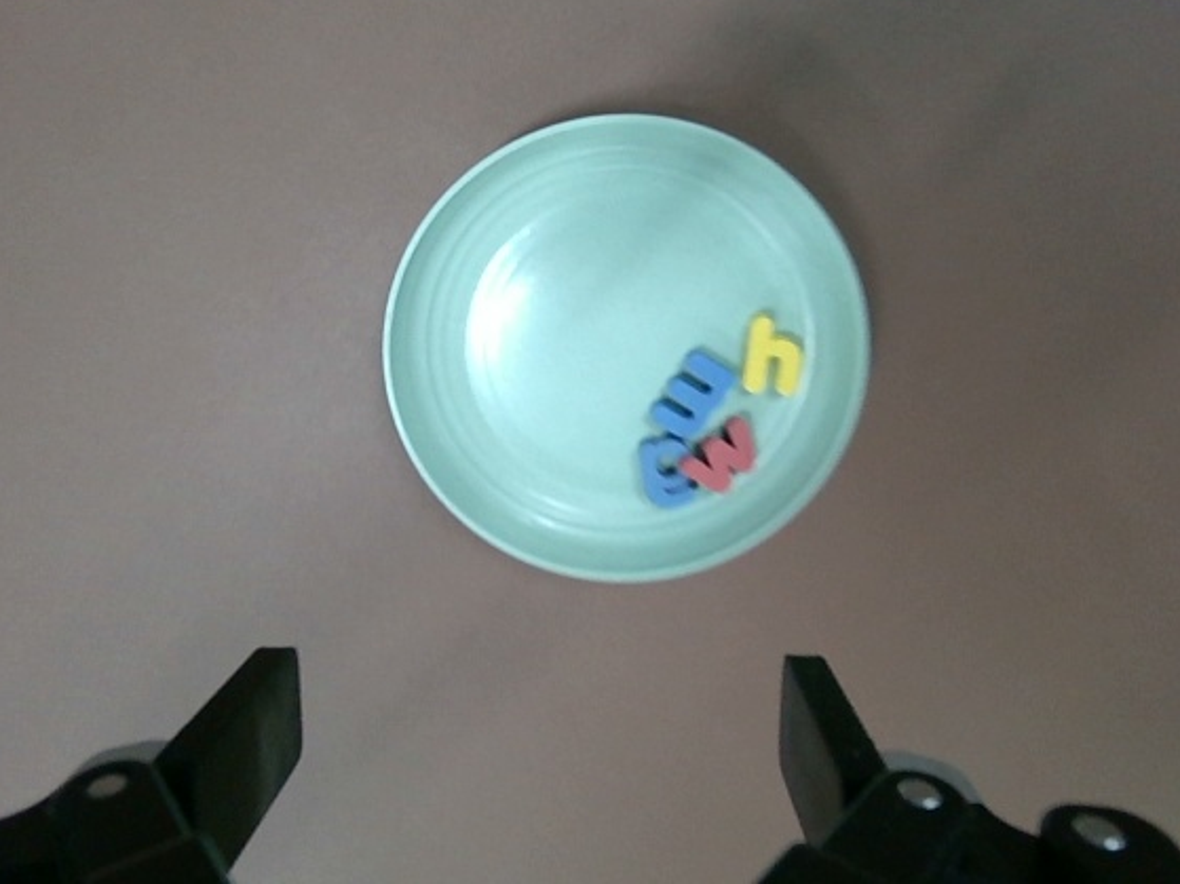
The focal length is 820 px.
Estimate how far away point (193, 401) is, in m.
0.372
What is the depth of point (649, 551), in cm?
37.5
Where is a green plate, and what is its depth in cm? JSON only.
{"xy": [611, 245], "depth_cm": 34.9}
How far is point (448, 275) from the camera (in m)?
0.347
